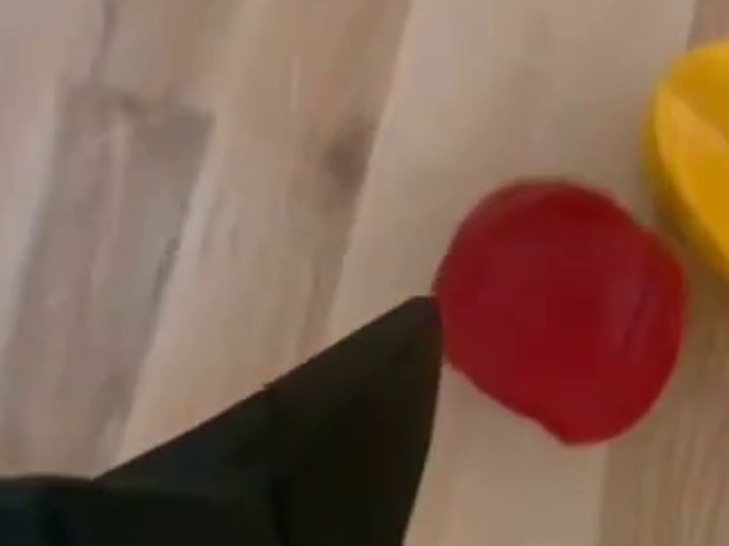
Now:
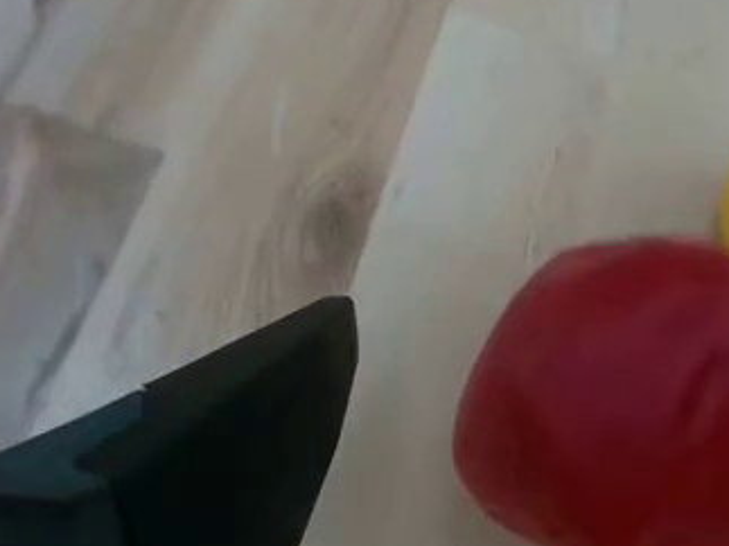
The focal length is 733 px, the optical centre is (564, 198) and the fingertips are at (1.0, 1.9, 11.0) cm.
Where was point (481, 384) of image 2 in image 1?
[435, 293]
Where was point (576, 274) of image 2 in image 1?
[502, 213]
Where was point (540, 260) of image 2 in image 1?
[482, 193]
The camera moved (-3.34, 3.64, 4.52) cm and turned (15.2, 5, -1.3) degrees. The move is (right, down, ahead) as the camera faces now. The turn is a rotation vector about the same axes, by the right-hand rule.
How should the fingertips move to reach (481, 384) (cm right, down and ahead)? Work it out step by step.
In image 1: (435, 293)
Lens distortion: small
Corrected for the turn = (435, 293) rotated by (-15.2, -5, 1.3) degrees = (350, 503)
Shift in x = 350 - 481 = -131 px
Pixels from centre = 350 - 564 = -214 px
Depth = (focal length · move right - pixels from centre · move ahead) / shift = (733 · (-3.34) - (-214) · 4.52) / (-131) = (-2448.22 - (-967.28)) / (-131) = -1480.94 / (-131) = 11.3 cm
Right of the camera = (x - centre x) · depth / focal length = (481 - 564) · 11.3 / 733 = -1.3 cm
Down from the camera = (y - centre y) · depth / focal length = (384 - 198) · 11.3 / 733 = 2.9 cm
From the fingertips = (right, down, depth) - fingertips = (-1.3, 2.9, 11.3) - (1.0, 1.9, 11.0) = (-2.3, 1.0, 0.3) cm
Between the fingers? maybe
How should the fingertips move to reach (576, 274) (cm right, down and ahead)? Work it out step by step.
In image 1: (502, 213)
Lens distortion: small
Corrected for the turn = (502, 213) rotated by (-15.2, -5, 1.3) degrees = (430, 413)
Shift in x = 430 - 576 = -146 px
Pixels from centre = 430 - 564 = -134 px
Depth = (focal length · move right - pixels from centre · move ahead) / shift = (733 · (-3.34) - (-134) · 4.52) / (-146) = (-2448.22 - (-605.68)) / (-146) = -1842.54 / (-146) = 12.6 cm
Right of the camera = (x - centre x) · depth / focal length = (576 - 564) · 12.6 / 733 = 0.2 cm
Down from the camera = (y - centre y) · depth / focal length = (274 - 198) · 12.6 / 733 = 1.3 cm
From the fingertips = (right, down, depth) - fingertips = (0.2, 1.3, 12.6) - (1.0, 1.9, 11.0) = (-0.8, -0.6, 1.6) cm
Between the fingers? no
